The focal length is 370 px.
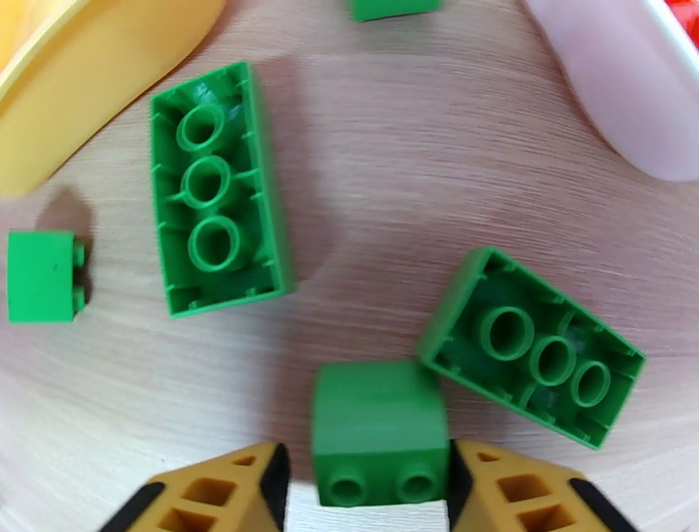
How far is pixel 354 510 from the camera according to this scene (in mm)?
104

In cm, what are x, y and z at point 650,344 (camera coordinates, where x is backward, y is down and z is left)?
(-10.2, 2.6, -10.9)

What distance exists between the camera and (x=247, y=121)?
0.09 meters

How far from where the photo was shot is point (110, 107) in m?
0.09

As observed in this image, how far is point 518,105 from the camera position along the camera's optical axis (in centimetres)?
10.3

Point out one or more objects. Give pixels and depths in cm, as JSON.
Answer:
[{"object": "small green brick", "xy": [379, 420], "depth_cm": 8.0}]

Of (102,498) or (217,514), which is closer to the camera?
(217,514)

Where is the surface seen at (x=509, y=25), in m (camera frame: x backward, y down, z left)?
(-0.103, -0.093, -0.056)

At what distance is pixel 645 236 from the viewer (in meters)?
0.10

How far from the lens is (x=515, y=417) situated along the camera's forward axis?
0.338 ft

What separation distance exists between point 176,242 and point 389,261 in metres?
0.06

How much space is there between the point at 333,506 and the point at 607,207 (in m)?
0.12

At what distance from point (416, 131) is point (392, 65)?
0.083ft

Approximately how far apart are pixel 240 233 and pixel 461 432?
3.38 inches

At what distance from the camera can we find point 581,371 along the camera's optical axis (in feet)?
0.27

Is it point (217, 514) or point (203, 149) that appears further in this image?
point (203, 149)

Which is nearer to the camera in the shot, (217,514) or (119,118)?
(217,514)

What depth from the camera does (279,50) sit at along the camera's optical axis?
0.344 ft
